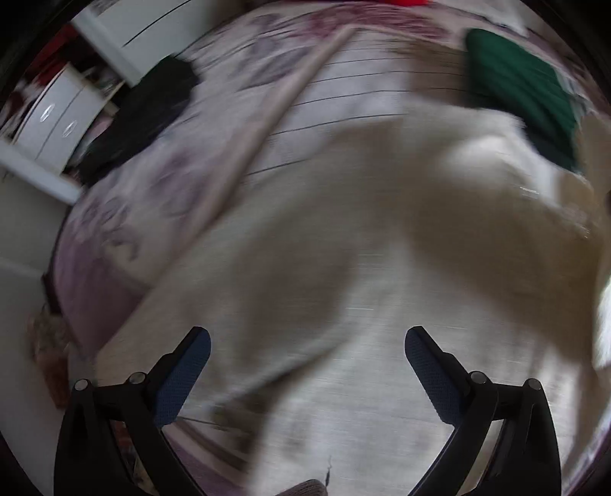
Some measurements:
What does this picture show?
A gripper's two black fingers with dark blue pads are over a large cream cloth on a floral-patterned bed or similar surface, with dark green and black fabric items nearby.
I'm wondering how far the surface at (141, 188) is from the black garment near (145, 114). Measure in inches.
8.9 in
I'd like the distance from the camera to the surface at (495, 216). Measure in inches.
6.9 in
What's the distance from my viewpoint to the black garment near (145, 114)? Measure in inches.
14.3 in
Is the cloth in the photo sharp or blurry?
Somewhat blurry
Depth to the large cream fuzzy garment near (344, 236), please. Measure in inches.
8.0 in
